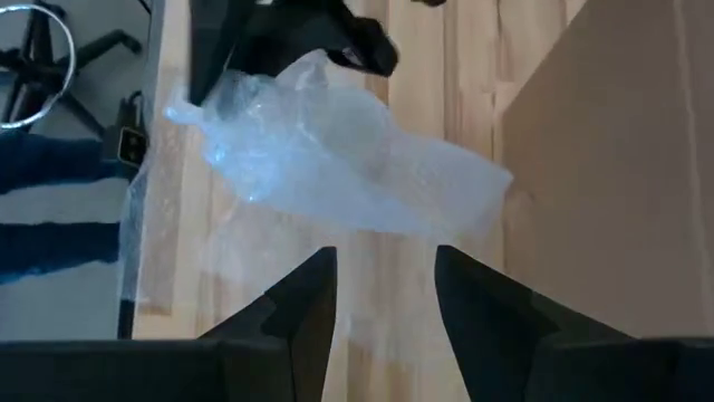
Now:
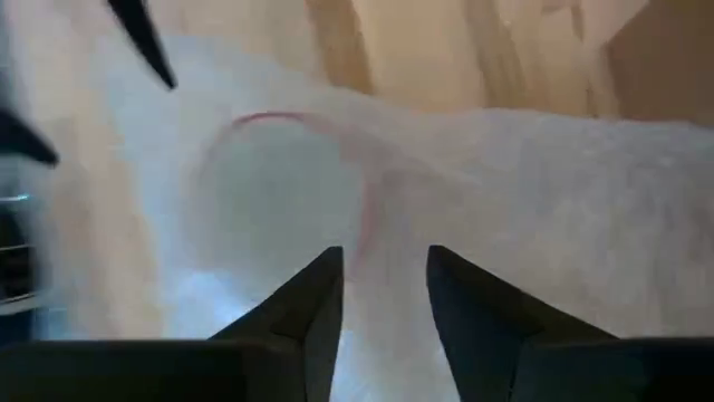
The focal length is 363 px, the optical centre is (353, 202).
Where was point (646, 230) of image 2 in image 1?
[503, 203]
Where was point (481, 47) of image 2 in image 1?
[446, 98]
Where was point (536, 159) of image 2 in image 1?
[460, 157]
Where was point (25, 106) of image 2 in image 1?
[169, 54]
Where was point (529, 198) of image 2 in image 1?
[453, 176]
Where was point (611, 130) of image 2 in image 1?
[497, 152]
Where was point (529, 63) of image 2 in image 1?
[467, 111]
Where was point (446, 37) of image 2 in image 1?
[431, 88]
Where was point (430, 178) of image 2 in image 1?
[406, 154]
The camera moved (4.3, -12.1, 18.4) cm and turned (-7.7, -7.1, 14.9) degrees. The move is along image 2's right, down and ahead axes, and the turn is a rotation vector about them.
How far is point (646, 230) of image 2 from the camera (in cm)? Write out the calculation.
Match in image 1: (503, 203)
Lens distortion: small
Corrected for the turn = (503, 203) rotated by (7.7, 7.1, -14.9) degrees = (550, 105)
Shift in y = 105 - 230 = -125 px
Pixels from centre = 105 - 202 = -97 px
Depth = (focal length * move down - pixels from centre * move ahead) / shift = (363 * (-12.1) - (-97) * 18.4) / (-125) = (-4392.3 - (-1784.8)) / (-125) = -2607.5 / (-125) = 20.9 cm
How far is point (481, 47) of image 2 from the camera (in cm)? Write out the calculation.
Match in image 1: (446, 98)
Lens distortion: small
Corrected for the turn = (446, 98) rotated by (7.7, 7.1, -14.9) degrees = (462, 9)
Shift in y = 9 - 47 = -38 px
Pixels from centre = 9 - 202 = -193 px
Depth = (focal length * move down - pixels from centre * move ahead) / shift = (363 * (-12.1) - (-193) * 18.4) / (-38) = (-4392.3 - (-3551.2)) / (-38) = -841.1 / (-38) = 22.1 cm
